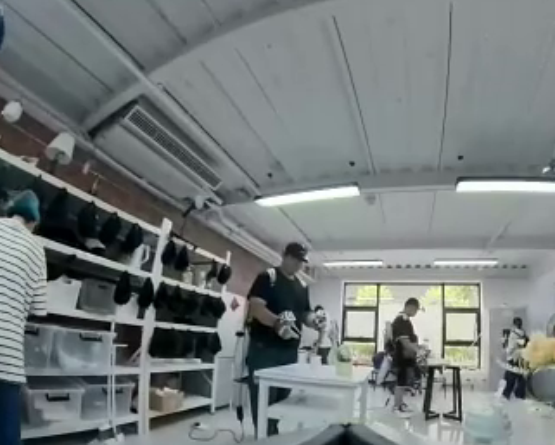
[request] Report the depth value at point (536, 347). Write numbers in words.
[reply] Twenty centimetres
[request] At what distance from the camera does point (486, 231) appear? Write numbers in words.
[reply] Three hundred sixty-nine centimetres
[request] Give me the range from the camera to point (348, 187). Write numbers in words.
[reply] Two hundred seventy-nine centimetres
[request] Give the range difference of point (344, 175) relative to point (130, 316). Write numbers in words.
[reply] One hundred six centimetres
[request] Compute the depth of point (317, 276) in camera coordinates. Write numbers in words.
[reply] Five hundred seventy centimetres
